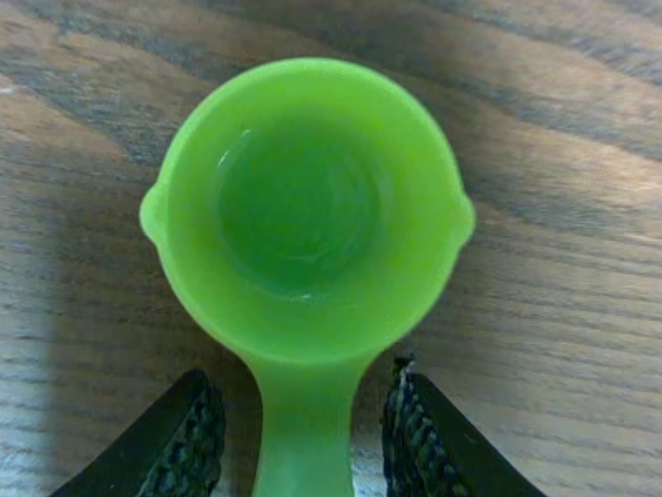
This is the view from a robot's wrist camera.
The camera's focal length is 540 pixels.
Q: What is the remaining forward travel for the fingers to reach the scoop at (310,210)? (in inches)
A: Close to 0.5 in.
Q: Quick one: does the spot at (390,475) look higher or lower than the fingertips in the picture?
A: The spot at (390,475) is lower in the picture.
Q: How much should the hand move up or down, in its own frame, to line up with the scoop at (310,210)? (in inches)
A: It's 1.3 in up.
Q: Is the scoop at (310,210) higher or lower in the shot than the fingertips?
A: The scoop at (310,210) is higher in the shot.
